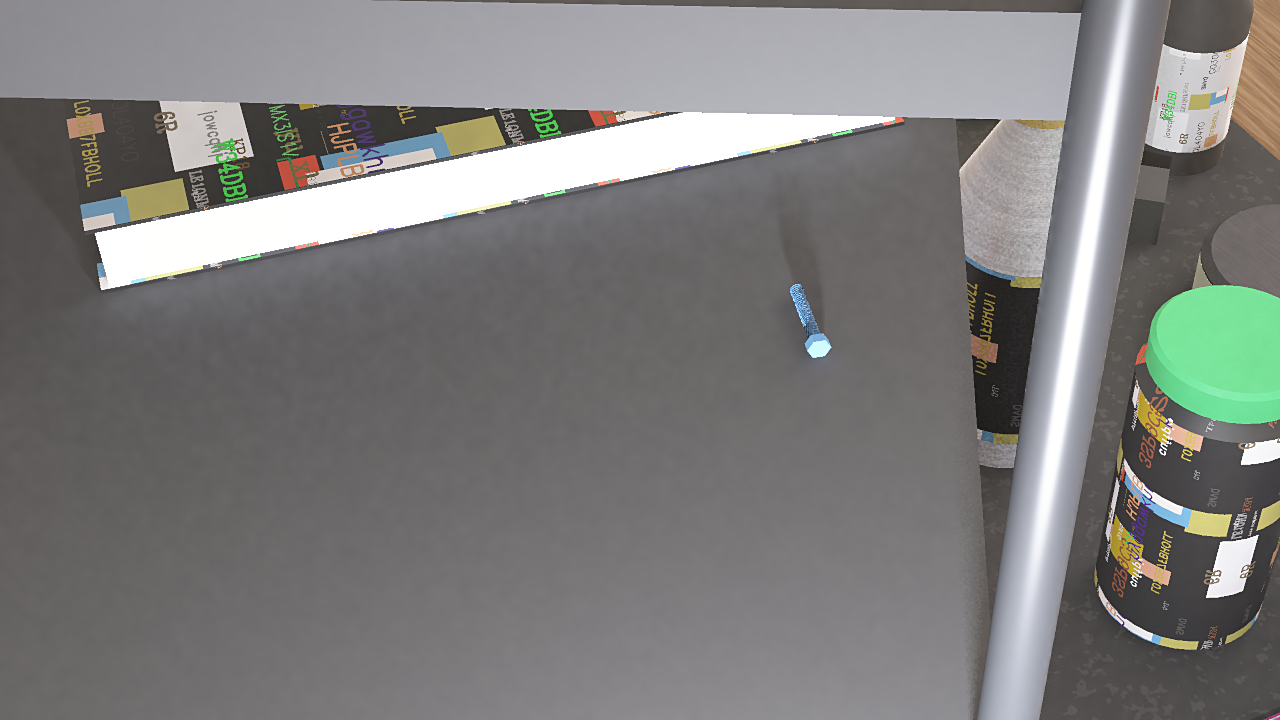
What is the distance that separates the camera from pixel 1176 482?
731 mm

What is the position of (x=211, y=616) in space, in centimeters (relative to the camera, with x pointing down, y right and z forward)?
(5.0, -8.3, 38.8)

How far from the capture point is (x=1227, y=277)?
0.903m

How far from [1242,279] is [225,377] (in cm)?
59.1

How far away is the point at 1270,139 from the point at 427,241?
1.205 metres

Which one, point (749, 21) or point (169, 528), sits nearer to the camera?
point (749, 21)

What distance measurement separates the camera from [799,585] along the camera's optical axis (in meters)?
0.390

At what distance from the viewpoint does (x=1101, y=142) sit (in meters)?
0.256

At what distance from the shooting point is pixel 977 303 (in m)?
0.814

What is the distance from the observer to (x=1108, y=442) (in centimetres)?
87.9

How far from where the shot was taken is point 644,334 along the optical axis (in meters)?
0.443

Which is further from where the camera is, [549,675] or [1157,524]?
[1157,524]

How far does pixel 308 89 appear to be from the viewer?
0.266 metres

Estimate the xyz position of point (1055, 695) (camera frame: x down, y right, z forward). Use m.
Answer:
(0.131, 0.162, 0.781)

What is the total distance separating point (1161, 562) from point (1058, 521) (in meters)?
0.477

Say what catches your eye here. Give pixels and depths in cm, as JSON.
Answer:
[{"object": "jar", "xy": [1197, 473], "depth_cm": 72.3}]

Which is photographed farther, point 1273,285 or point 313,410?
point 1273,285

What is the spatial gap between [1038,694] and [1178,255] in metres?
0.669
